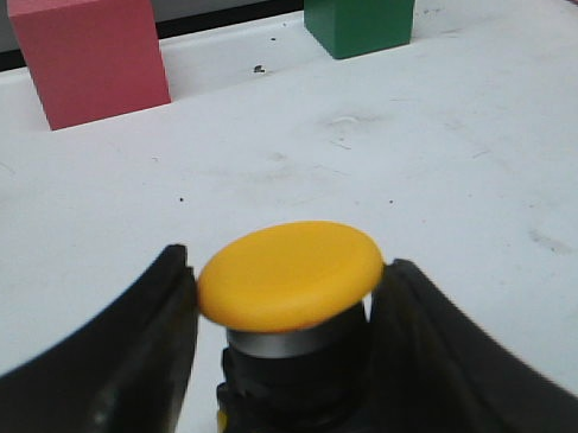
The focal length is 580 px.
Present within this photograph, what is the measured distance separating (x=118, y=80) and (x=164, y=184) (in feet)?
0.21

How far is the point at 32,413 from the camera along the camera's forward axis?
6.5cm

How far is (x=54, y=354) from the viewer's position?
0.261ft

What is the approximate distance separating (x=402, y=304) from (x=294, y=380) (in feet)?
0.08

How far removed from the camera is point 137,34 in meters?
0.27

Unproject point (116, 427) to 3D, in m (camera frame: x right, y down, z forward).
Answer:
(-0.020, 0.025, 0.072)

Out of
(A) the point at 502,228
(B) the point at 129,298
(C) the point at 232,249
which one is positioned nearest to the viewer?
(B) the point at 129,298

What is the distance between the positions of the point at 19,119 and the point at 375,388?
0.801 ft

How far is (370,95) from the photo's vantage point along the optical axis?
0.30 m

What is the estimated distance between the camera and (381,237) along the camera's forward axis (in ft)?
0.74

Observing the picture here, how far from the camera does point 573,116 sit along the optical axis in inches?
10.93

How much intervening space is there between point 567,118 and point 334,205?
12.9 cm

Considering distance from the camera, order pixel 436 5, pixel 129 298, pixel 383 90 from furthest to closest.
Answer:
pixel 436 5, pixel 383 90, pixel 129 298

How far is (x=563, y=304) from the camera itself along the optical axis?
0.656 ft

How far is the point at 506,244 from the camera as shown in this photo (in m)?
0.22

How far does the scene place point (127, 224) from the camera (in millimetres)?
234

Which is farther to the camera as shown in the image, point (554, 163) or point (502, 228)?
point (554, 163)

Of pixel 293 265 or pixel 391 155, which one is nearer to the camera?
pixel 293 265

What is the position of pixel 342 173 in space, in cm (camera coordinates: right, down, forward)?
(2.3, -1.9, 25.3)

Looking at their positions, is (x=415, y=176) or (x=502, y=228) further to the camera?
(x=415, y=176)

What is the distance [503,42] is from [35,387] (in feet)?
1.07

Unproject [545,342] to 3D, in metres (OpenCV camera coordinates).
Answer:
(0.081, 0.040, 0.190)
